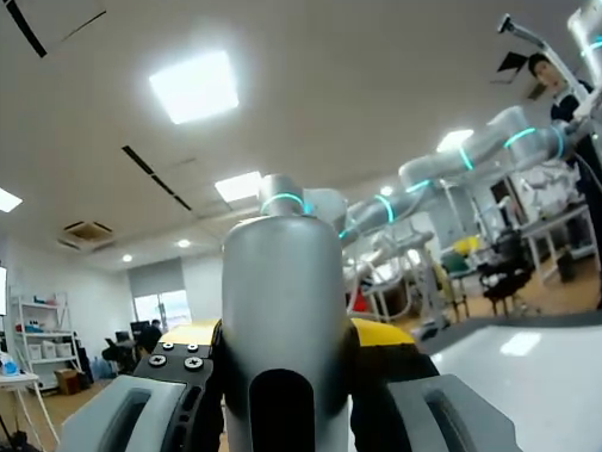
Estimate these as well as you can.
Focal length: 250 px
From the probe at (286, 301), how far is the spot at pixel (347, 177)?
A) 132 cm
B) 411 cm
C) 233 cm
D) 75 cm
B) 411 cm
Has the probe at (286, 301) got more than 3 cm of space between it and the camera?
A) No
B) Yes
B) Yes
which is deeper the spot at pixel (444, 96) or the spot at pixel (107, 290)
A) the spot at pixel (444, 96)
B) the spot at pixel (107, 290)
B) the spot at pixel (107, 290)
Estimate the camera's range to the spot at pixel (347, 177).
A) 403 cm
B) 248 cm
A) 403 cm
